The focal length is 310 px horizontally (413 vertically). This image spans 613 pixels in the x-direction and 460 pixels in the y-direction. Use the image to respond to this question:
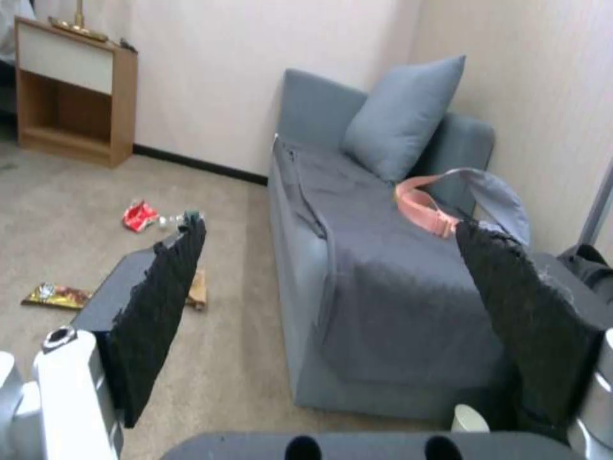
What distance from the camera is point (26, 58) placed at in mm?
1394

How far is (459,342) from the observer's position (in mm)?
660

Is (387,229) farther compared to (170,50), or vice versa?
(170,50)

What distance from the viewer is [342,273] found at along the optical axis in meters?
0.574

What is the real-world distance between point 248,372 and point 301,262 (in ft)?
0.877

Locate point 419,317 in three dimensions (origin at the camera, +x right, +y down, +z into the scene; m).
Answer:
(0.226, 0.128, 0.624)

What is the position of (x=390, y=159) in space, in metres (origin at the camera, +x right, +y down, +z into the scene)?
(0.350, -0.229, 1.308)

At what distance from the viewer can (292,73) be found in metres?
1.809

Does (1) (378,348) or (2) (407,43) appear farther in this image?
(2) (407,43)

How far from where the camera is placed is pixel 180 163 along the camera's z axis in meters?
1.943

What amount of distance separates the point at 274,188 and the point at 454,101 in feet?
3.047

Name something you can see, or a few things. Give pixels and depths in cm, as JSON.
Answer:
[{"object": "sofa", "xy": [383, 306], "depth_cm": 60.0}]

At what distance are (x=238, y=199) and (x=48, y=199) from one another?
0.825 metres

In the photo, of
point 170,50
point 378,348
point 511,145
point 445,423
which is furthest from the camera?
point 170,50

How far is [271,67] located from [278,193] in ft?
3.088

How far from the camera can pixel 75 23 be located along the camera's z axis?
1490mm

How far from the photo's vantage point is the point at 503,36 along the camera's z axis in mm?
1239

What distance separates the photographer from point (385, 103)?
4.855ft
